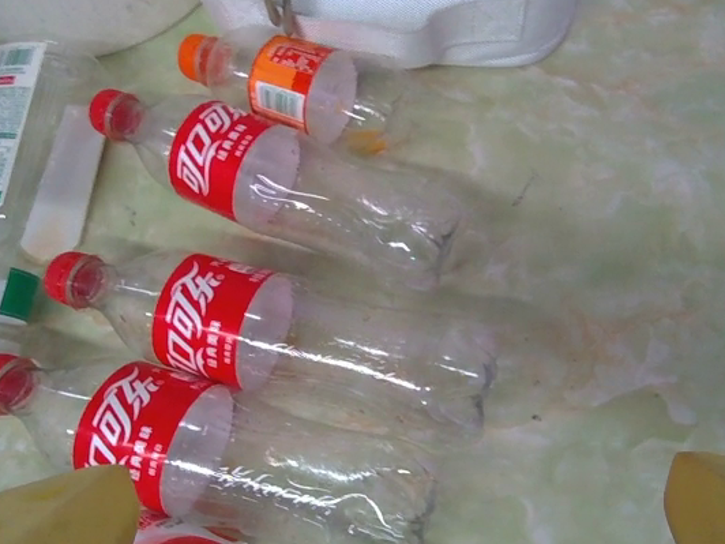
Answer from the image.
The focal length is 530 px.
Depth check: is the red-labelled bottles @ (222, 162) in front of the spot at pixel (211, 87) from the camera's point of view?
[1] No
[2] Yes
2
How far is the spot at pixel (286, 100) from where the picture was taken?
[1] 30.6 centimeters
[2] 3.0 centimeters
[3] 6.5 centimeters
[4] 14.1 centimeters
1
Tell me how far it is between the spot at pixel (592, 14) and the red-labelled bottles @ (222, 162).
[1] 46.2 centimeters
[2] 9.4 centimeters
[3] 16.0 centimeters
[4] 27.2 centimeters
4
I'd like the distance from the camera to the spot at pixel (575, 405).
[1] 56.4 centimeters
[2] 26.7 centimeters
2
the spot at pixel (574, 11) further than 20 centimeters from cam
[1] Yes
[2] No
1
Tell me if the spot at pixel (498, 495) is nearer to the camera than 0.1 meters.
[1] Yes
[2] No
2
